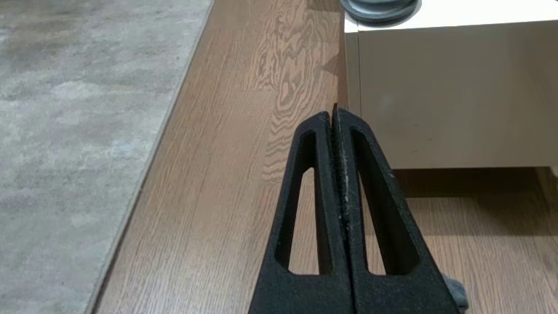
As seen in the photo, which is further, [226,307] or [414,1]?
[226,307]

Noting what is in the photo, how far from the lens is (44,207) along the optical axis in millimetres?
1042

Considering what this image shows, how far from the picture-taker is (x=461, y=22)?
63.3 centimetres

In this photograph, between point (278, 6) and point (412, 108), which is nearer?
point (412, 108)

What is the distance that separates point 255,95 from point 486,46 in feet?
2.16

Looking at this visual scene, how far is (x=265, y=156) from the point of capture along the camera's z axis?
105.3cm

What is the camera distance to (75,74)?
137.0 cm

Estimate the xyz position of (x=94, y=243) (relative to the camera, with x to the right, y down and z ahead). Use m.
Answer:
(-0.373, 0.174, 0.955)

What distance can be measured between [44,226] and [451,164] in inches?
32.87

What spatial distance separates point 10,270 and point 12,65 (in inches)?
30.32

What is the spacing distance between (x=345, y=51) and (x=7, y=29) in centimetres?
140.9

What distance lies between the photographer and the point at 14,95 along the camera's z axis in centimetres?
133.9

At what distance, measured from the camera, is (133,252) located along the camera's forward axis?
936 millimetres

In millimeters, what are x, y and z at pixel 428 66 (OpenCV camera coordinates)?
(218, -134, 680)

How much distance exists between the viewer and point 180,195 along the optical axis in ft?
3.33

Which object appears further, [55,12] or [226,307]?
[55,12]

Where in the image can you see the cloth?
[457, 292]

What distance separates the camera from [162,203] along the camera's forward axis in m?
1.01
